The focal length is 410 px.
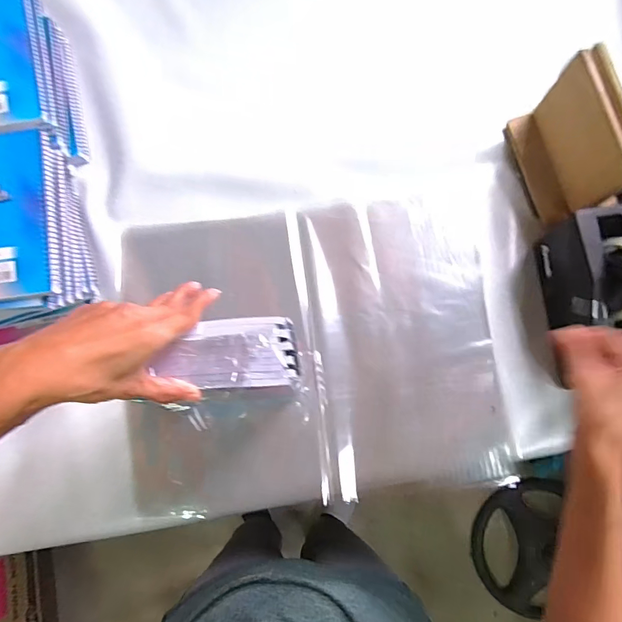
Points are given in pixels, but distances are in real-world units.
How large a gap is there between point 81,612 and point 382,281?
1511 millimetres

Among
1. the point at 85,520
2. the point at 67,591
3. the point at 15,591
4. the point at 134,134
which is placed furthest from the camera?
the point at 67,591

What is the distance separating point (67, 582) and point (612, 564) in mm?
1594

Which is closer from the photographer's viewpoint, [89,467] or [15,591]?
[89,467]

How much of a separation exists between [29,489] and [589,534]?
62.4 centimetres

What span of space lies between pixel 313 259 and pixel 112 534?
45.0 cm

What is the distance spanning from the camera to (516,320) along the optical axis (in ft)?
1.815

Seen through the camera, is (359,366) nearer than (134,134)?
Yes

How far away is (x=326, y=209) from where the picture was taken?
1.966 feet

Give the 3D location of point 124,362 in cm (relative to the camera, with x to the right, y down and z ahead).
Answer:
(-13.2, 3.9, 28.3)

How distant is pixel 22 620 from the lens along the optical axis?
0.990 m

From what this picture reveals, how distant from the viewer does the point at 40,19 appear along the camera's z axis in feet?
1.953

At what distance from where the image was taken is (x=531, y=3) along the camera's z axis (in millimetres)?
702

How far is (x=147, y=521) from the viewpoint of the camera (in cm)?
48.8

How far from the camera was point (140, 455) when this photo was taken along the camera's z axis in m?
0.501

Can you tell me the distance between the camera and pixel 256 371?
1.096 feet

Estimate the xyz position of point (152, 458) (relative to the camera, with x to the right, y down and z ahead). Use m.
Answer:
(-0.207, 0.196, 0.504)

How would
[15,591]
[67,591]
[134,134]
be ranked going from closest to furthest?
[134,134] < [15,591] < [67,591]

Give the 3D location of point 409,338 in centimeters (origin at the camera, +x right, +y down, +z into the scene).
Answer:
(13.1, 4.3, 54.6)

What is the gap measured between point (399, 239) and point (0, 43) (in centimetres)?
55.5

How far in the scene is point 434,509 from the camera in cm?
121.3

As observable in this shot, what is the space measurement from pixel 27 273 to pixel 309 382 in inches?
13.84

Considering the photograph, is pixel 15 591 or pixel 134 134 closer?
pixel 134 134
